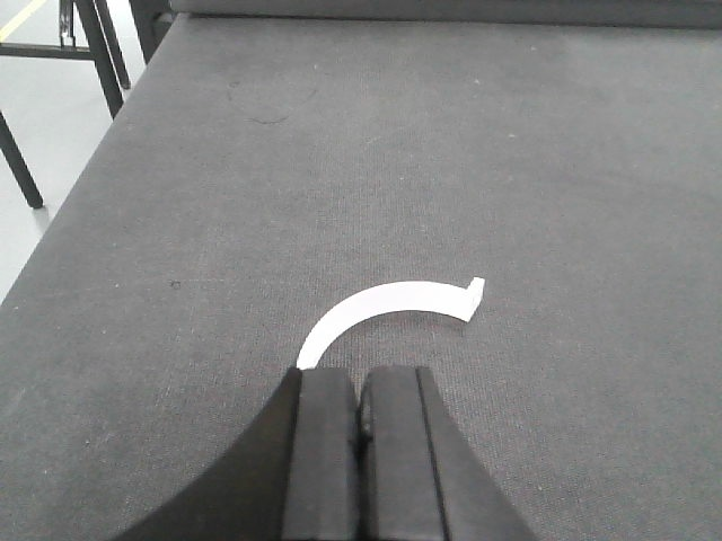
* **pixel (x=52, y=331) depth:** 41.2 cm
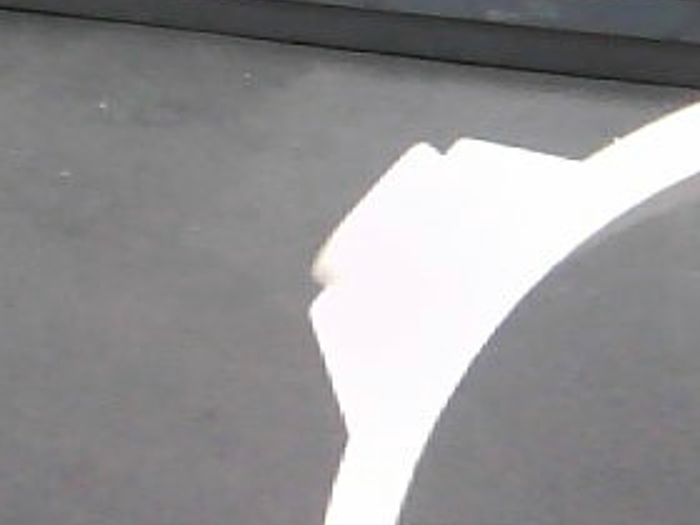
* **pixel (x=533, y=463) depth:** 62.0 cm
